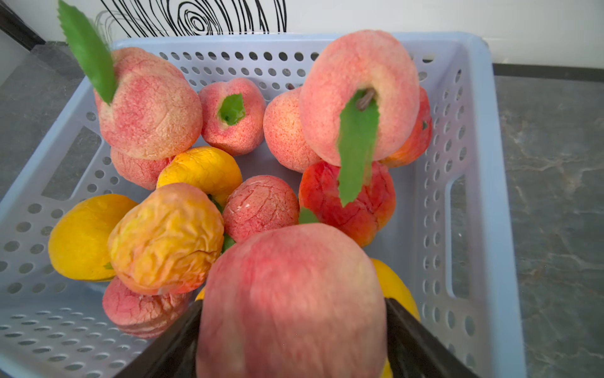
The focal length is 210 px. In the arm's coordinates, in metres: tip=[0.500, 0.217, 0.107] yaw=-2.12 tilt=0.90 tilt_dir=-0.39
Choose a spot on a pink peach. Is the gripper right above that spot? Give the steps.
Pink peach: pixel (291, 300)
Where the gripper would land: (296, 308)
Error right in the picture ≈ 0.005 m, ignoring height (the point only appears left of the landing spot because of the viewpoint)
Error up in the picture ≈ 0.004 m
Picture right, in the arm's axes = (cos(yaw), sin(yaw)) = (cos(-2.12), sin(-2.12)) = (-0.522, -0.853)
Picture up, in the arm's axes = (-sin(yaw), cos(yaw)) = (0.853, -0.522)
Move = error right × picture right + error up × picture up = 0.005 × (-0.522, -0.853) + 0.004 × (0.853, -0.522) = (0.001, -0.006) m
New position = tip + move = (0.500, 0.217) + (0.001, -0.006) = (0.501, 0.211) m
Distance to move = √(0.001² + (-0.006)²) = 0.006 m
Lined up (within 0.02 m)? 0.006 < 0.02, so yes
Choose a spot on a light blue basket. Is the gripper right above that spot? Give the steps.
Light blue basket: pixel (471, 196)
Where the gripper would land: (296, 308)
Error right in the picture ≈ 0.093 m
Error up in the picture ≈ 0.051 m
Picture right, in the arm's axes = (cos(yaw), sin(yaw)) = (cos(-2.12), sin(-2.12)) = (-0.522, -0.853)
Picture up, in the arm's axes = (-sin(yaw), cos(yaw)) = (0.853, -0.522)
Move = error right × picture right + error up × picture up = 0.093 × (-0.522, -0.853) + 0.051 × (0.853, -0.522) = (-0.005, -0.106) m
New position = tip + move = (0.500, 0.217) + (-0.005, -0.106) = (0.495, 0.111) m
Distance to move = √((-0.005)² + (-0.106)²) = 0.106 m
Lined up (within 0.02 m)? 0.106 ≥ 0.02, so no
